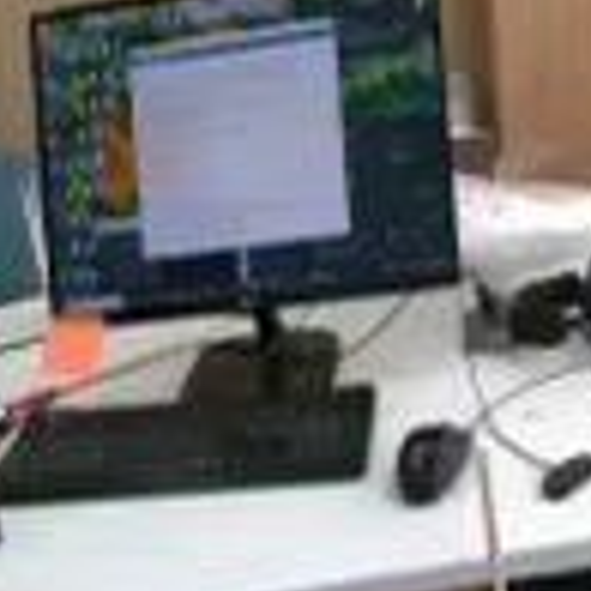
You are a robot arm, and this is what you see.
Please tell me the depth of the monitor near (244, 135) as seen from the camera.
about 1.077 meters
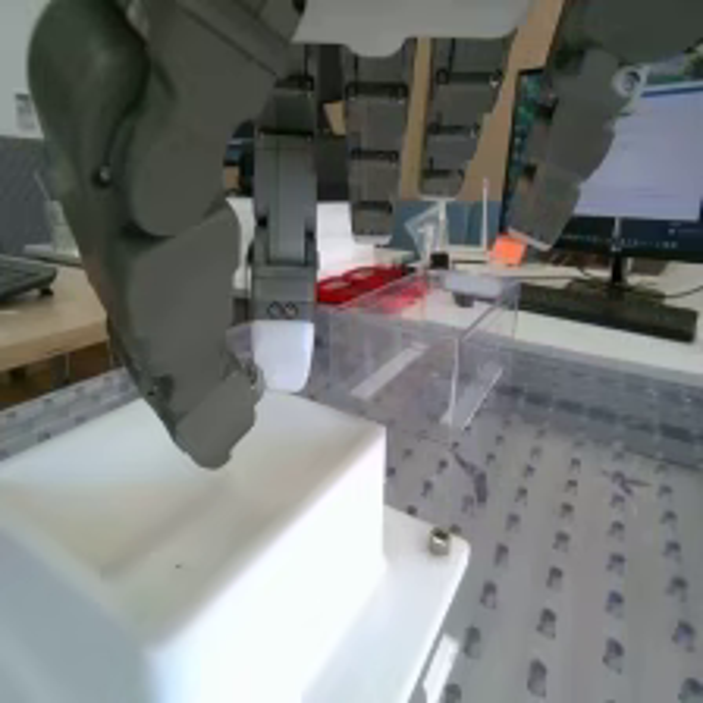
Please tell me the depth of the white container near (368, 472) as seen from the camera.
about 0.169 meters
